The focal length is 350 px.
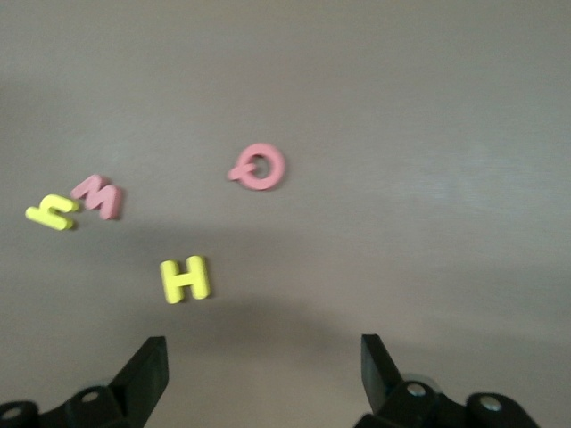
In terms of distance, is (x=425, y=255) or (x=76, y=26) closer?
(x=425, y=255)

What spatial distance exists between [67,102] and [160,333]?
192mm

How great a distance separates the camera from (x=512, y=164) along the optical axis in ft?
0.78

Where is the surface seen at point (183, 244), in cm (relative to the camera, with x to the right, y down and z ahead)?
(-7.8, 2.2, 25.7)

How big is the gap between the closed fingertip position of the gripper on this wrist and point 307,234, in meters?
0.10

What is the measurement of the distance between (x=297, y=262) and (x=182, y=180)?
10.5cm

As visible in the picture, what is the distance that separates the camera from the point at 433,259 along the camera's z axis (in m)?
0.24

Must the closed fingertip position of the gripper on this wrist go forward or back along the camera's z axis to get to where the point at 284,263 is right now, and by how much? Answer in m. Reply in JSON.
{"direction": "forward", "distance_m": 0.087}

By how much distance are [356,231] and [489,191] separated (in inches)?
3.77

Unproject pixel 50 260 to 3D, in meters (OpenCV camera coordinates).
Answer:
(-0.185, 0.036, 0.267)

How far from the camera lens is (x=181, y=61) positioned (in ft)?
0.84

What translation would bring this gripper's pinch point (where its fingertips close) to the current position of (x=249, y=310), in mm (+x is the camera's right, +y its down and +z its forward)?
(-17, 10, 89)

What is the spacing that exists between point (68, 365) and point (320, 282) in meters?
0.21

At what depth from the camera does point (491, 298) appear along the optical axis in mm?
238

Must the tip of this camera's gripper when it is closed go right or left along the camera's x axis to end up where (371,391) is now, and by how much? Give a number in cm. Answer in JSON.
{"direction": "right", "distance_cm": 4.3}

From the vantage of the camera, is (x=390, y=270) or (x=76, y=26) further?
(x=76, y=26)

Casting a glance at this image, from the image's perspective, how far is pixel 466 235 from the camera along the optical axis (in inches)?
9.42

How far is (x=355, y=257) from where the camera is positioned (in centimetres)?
24.6

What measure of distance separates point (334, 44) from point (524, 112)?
0.460ft

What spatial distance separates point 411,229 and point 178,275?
0.17 meters

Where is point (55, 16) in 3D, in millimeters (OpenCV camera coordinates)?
(-180, -155, 266)

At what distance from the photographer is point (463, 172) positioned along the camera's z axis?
239 millimetres

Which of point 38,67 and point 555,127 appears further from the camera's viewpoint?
point 38,67

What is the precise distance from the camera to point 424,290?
242 mm

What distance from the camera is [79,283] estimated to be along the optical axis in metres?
0.27
